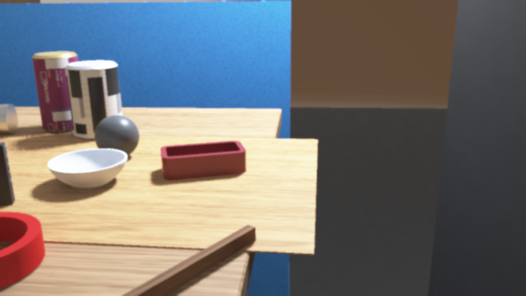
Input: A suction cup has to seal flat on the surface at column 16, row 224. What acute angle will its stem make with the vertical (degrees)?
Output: about 90°
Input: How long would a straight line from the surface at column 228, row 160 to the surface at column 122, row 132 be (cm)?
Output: about 15 centimeters
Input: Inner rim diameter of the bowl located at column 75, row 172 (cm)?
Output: about 8 centimeters
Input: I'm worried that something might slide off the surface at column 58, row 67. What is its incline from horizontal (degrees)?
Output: about 90°
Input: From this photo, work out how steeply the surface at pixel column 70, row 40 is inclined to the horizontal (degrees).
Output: about 90°
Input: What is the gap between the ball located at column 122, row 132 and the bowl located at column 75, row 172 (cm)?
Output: about 2 centimeters
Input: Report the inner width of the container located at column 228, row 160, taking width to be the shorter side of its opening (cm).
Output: about 4 centimeters
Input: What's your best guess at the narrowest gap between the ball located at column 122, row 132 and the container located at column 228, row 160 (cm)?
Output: about 5 centimeters
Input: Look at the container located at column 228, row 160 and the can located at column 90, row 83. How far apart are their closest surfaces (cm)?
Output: about 17 centimeters
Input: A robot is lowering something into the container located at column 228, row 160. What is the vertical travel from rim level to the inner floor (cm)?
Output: about 2 centimeters
